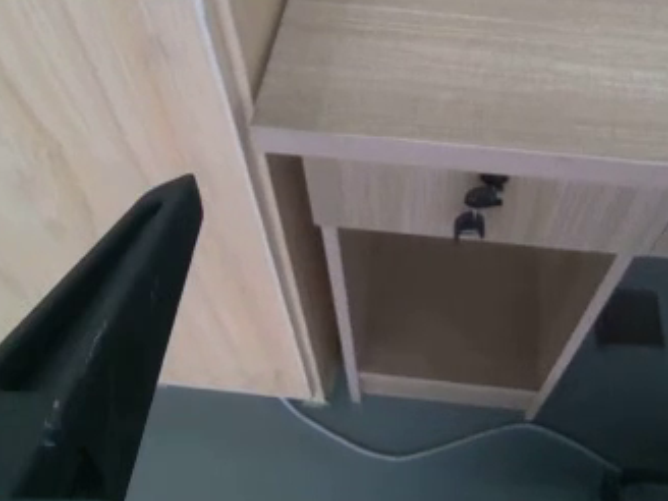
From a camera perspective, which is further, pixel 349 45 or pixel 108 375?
pixel 349 45

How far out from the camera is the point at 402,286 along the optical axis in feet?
3.410

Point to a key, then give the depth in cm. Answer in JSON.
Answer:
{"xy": [471, 218], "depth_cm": 49.6}

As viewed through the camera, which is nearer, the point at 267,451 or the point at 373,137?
the point at 373,137

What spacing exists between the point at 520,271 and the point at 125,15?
782 millimetres

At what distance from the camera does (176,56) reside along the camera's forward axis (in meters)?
0.430

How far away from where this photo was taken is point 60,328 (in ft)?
0.313

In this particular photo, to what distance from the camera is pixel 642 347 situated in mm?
1098

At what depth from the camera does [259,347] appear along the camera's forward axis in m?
0.857

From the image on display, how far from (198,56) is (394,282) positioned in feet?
2.180

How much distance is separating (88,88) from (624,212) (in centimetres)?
40.2

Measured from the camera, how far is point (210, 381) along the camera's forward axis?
3.331 feet

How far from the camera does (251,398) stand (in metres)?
1.121

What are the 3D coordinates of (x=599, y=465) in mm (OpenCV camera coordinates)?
(410, 332, 1017)

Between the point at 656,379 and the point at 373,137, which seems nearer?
the point at 373,137

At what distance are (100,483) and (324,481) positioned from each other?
1.003 m

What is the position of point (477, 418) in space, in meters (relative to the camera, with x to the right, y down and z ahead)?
(0.231, 0.269, 1.071)

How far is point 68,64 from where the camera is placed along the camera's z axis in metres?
0.454
